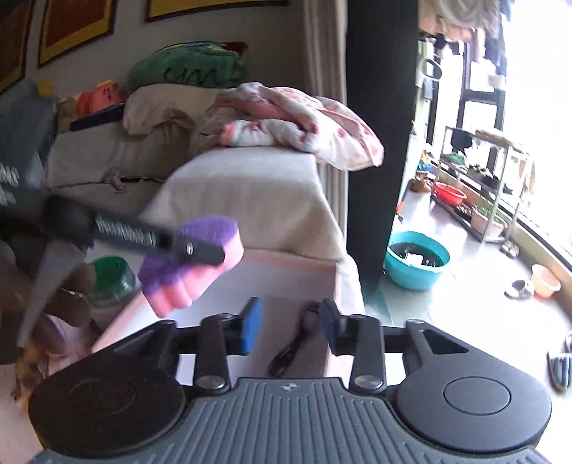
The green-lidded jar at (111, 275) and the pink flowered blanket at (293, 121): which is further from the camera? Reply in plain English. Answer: I'd go with the pink flowered blanket.
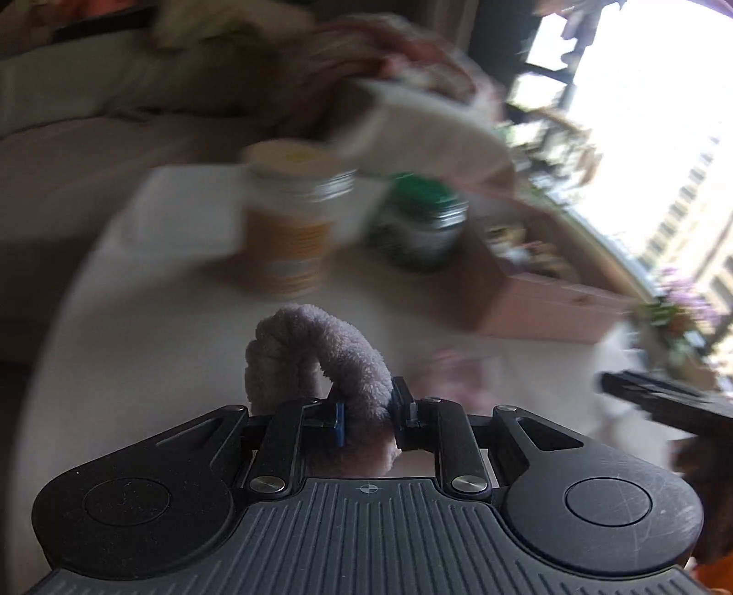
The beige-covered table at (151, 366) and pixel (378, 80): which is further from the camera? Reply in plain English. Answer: I'd go with pixel (378, 80).
